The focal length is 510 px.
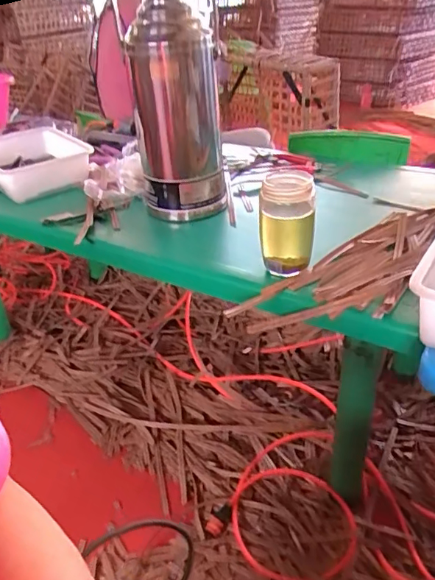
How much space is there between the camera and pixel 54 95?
198.1 cm

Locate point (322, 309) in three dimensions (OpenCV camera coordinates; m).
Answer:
(0.138, 0.026, 0.678)

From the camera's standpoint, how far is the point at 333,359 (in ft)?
4.183

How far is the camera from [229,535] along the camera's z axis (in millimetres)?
907

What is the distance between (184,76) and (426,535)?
2.958 ft

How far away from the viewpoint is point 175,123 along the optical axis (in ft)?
3.001

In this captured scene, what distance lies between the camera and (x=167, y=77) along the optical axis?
2.623ft

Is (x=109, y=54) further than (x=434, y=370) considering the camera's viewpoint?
Yes

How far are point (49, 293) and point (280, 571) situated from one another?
103.8 centimetres

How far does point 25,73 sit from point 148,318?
1.272 m

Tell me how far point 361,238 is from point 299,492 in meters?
0.496

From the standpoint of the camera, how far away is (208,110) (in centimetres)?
88.8

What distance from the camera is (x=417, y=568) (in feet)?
2.773

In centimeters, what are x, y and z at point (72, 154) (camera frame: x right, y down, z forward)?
(-28.8, -26.9, 102.4)

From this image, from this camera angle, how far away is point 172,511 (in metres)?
0.955

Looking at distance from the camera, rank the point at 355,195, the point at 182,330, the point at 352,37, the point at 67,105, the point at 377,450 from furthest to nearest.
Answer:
the point at 352,37 > the point at 67,105 > the point at 182,330 > the point at 377,450 > the point at 355,195

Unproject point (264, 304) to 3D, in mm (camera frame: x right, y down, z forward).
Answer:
(69, 21, 751)

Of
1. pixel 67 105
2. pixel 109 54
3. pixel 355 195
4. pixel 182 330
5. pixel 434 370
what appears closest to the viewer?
pixel 434 370

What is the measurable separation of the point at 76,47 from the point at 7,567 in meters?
1.954

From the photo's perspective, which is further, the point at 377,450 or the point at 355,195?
the point at 377,450

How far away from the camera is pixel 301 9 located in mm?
2512

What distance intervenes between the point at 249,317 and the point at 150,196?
0.519 metres
